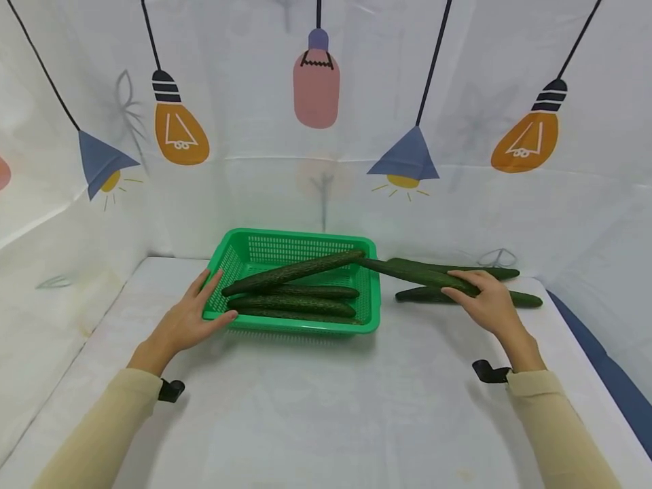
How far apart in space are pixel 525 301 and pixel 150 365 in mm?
751

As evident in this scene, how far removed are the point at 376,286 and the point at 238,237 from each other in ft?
1.128

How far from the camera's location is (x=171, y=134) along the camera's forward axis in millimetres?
547

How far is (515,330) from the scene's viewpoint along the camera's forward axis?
48.5 cm

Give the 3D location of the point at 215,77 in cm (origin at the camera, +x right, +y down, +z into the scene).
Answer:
(-17.6, -29.5, 49.0)

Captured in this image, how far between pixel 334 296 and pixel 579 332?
1.726 feet

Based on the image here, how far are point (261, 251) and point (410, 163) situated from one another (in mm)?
412

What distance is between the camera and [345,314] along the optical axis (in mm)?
649

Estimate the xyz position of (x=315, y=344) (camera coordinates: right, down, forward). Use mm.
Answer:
(-21, 224, 622)

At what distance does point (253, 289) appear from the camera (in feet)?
2.153

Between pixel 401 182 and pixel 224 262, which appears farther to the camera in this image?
pixel 224 262

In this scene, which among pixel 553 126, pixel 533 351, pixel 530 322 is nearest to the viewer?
pixel 533 351

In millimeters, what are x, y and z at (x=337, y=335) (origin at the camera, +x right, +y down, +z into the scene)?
(24, 208, 635)

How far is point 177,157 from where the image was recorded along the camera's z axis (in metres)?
0.580

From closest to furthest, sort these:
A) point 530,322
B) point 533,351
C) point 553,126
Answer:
point 533,351 < point 553,126 < point 530,322

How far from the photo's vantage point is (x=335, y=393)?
55.4 centimetres

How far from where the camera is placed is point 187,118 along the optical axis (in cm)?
52.5

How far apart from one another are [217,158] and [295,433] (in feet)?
1.827

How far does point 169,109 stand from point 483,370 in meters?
0.705

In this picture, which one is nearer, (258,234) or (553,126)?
(553,126)

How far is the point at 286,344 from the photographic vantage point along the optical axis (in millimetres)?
618

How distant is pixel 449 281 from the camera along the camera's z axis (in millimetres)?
574

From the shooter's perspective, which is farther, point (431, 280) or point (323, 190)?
point (323, 190)
